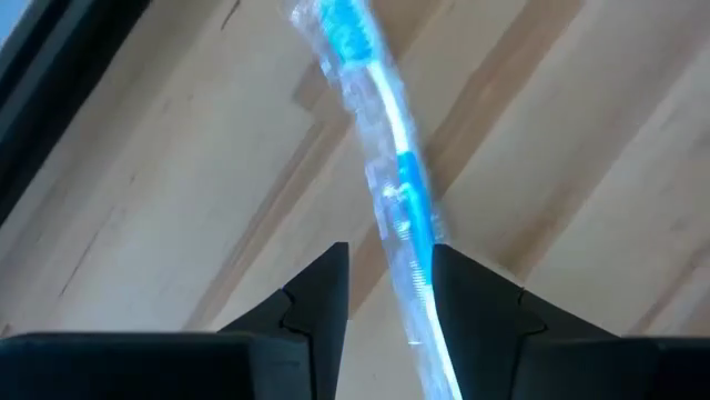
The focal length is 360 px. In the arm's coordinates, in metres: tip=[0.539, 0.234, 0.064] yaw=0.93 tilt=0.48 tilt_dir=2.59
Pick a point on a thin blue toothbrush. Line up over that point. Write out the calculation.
Thin blue toothbrush: pixel (387, 211)
Where the gripper would land: (388, 263)
Gap right in the image ≈ 0.000 m
Gap up in the image ≈ 0.019 m
Image right, in the arm's axes = (cos(yaw), sin(yaw)) = (cos(0.93), sin(0.93)) = (0.598, 0.802)
Image up, in the arm's axes = (-sin(yaw), cos(yaw)) = (-0.802, 0.598)
Move = gap right × image right + gap up × image up = 0.000 × (0.598, 0.802) + 0.019 × (-0.802, 0.598) = (-0.015, 0.011) m
New position = tip + move = (0.539, 0.234) + (-0.015, 0.011) = (0.524, 0.245) m
Distance to move = √((-0.015)² + 0.011²) = 0.019 m
Already lined up (within 0.02 m)? 0.019 < 0.02, so yes
